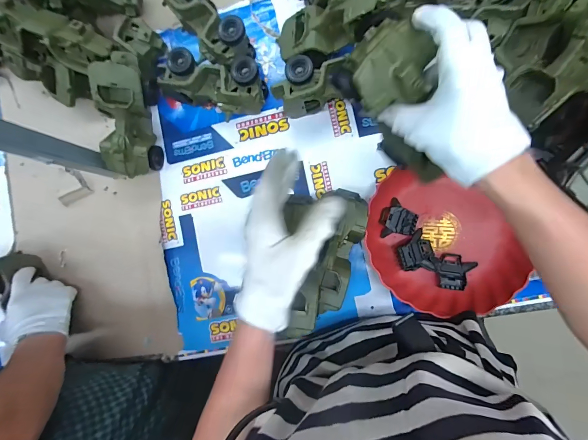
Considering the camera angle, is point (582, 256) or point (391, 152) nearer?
point (582, 256)

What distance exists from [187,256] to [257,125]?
0.898ft

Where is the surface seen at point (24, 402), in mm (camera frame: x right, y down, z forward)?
(-276, 187, 312)

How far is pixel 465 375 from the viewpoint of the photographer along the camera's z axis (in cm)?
28.6

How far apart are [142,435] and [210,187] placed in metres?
0.422

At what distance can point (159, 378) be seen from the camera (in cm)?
54.8

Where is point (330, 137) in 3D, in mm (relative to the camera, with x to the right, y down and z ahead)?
(64, -144, 533)

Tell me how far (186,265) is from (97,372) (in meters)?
0.214

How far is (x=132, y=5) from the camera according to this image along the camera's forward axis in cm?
55.1

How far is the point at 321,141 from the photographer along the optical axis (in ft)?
1.754

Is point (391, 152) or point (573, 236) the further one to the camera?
point (391, 152)

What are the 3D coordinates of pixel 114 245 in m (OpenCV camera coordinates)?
(-0.346, 0.050, 0.586)

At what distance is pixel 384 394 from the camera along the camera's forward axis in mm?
256

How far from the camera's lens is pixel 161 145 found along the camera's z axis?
57.3 cm

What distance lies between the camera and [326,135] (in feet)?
1.755

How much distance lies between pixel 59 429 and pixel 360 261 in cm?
46.7

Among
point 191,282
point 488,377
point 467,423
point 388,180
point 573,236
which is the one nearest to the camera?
point 467,423

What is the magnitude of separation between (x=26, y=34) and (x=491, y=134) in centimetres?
69.9

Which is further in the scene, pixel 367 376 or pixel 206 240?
pixel 206 240

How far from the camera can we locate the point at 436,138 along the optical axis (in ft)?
0.902

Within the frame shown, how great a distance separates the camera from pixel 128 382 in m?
0.498

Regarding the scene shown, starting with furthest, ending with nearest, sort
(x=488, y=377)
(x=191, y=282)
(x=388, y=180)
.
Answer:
1. (x=191, y=282)
2. (x=388, y=180)
3. (x=488, y=377)

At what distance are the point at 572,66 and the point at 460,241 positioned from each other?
262 millimetres
